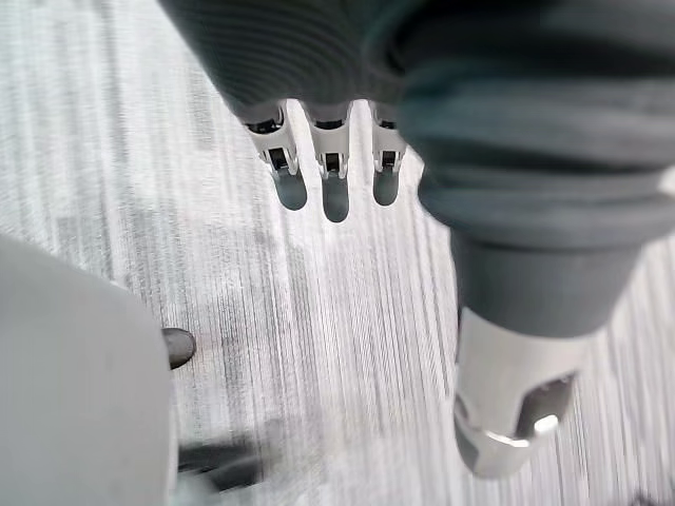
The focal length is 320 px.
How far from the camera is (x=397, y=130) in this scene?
0.061 m

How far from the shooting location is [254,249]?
557mm

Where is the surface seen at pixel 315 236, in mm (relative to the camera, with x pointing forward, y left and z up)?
(603, 58, 47)

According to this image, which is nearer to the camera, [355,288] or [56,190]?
[56,190]

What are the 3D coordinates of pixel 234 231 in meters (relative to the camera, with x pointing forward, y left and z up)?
(0.545, 0.192, 0.051)

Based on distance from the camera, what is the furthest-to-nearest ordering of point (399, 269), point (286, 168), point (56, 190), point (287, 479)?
point (399, 269) → point (287, 479) → point (56, 190) → point (286, 168)

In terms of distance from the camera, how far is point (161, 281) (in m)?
0.496

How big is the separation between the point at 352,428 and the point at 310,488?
122 millimetres

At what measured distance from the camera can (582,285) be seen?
0.050 meters

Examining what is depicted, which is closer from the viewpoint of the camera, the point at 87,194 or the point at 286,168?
the point at 286,168

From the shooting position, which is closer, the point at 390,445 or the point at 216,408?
the point at 216,408

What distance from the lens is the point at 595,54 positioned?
4.0 cm

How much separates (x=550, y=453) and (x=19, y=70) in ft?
4.312

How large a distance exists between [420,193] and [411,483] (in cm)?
75.1

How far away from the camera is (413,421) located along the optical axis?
2.154 feet

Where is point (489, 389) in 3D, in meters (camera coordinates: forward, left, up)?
(0.064, -0.029, -0.026)

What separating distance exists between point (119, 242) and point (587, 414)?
3.971ft

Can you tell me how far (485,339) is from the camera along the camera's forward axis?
6.1cm

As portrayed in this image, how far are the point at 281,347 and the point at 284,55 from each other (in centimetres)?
55.0

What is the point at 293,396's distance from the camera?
1.859 feet

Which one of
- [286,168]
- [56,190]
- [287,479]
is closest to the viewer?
[286,168]

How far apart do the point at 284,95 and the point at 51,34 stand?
2.081 feet

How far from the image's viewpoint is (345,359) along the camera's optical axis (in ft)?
1.998
